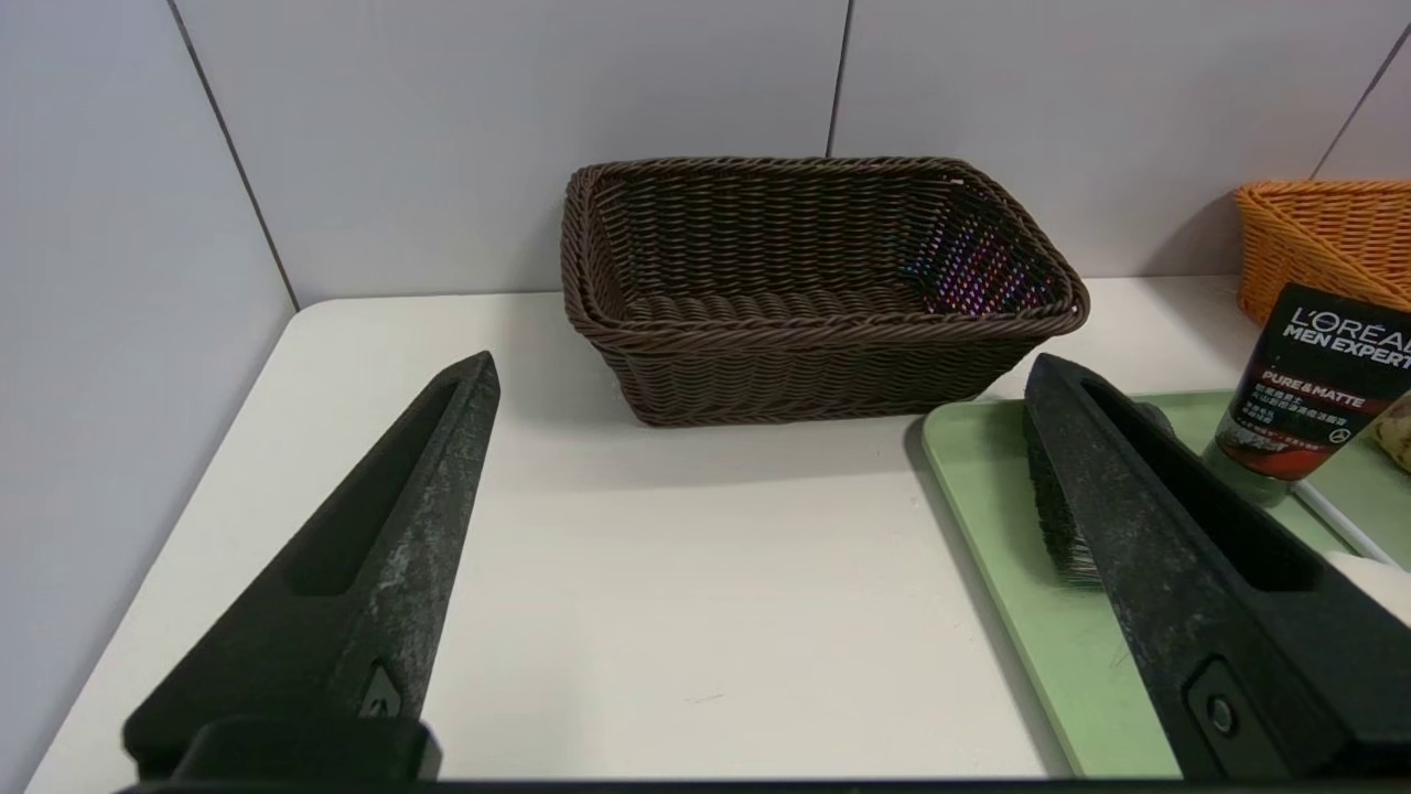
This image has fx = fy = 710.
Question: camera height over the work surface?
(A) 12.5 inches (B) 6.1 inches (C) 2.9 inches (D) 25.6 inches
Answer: (A)

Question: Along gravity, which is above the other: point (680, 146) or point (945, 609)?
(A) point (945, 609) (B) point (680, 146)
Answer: (B)

